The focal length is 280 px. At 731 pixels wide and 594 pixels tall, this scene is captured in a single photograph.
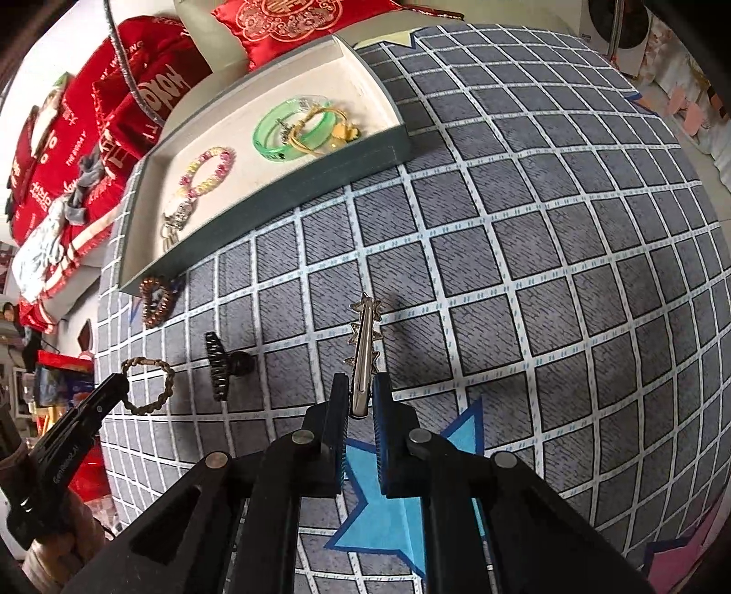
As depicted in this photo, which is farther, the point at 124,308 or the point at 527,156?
the point at 124,308

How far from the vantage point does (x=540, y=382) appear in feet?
0.431

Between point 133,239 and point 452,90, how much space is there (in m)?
0.371

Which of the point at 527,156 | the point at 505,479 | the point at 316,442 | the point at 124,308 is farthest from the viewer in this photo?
the point at 124,308

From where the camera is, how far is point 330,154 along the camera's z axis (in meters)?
0.172

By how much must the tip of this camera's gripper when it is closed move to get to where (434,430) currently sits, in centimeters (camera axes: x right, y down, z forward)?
(4.2, 3.1, 1.6)

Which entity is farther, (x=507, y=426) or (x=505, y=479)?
(x=507, y=426)

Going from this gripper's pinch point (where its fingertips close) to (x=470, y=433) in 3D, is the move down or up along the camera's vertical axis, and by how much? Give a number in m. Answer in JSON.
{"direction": "down", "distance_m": 0.032}

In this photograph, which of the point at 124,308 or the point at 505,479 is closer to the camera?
the point at 505,479

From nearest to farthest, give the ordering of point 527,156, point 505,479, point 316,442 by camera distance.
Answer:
point 505,479, point 316,442, point 527,156

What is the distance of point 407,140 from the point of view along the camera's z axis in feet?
0.554

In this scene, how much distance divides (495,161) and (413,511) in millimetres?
238

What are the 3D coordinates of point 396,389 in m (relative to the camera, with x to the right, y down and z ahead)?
(0.022, 0.044, 0.156)

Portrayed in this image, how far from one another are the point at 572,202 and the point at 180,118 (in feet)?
2.426

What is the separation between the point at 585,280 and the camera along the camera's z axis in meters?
0.131

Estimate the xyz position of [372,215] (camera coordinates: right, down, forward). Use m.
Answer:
(0.009, -0.065, 0.181)

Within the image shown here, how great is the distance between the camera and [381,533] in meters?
0.140

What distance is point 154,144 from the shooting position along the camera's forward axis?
1.857ft

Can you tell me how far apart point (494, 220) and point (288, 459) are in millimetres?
168

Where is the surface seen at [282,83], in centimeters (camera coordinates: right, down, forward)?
(-9.4, -28.2, 25.2)

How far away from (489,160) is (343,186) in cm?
10.9

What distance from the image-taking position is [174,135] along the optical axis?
26.8 centimetres

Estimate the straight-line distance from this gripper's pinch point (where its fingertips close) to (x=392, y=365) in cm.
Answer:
3.6

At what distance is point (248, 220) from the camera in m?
0.211

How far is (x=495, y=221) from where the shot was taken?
15.5 cm

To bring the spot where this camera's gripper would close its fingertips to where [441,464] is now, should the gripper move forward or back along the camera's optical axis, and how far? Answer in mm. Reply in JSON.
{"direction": "back", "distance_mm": 67}
